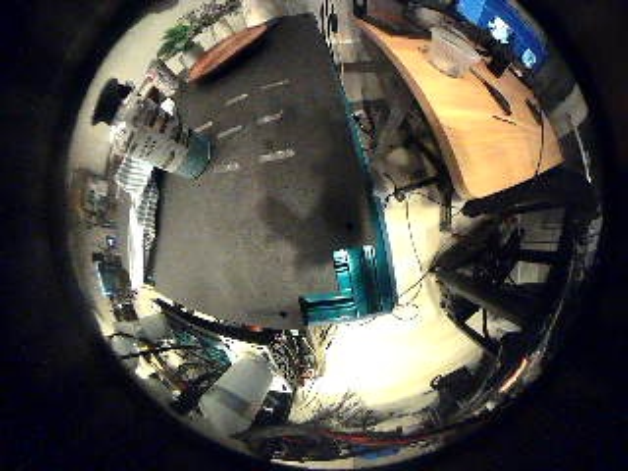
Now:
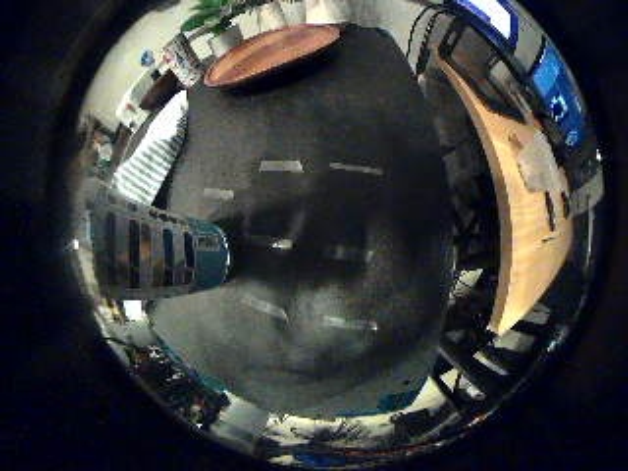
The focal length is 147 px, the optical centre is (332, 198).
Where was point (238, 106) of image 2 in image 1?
[209, 89]
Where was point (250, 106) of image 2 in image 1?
[216, 86]
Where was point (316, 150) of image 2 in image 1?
[254, 86]
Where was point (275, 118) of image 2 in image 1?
[233, 83]
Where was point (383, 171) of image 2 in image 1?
[289, 81]
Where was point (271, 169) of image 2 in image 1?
[232, 103]
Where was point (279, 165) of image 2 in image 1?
[236, 99]
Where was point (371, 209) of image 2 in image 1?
[282, 96]
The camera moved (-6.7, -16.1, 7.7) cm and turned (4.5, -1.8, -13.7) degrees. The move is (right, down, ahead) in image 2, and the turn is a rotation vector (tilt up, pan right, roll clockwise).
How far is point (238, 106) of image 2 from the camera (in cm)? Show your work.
Same point in image 1: (209, 89)
Lens distortion: too large to triangulate
Estimated depth ≈ 17.7 cm
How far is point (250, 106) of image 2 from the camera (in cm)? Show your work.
Same point in image 1: (216, 86)
Lens distortion: too large to triangulate
Estimated depth ≈ 17.3 cm
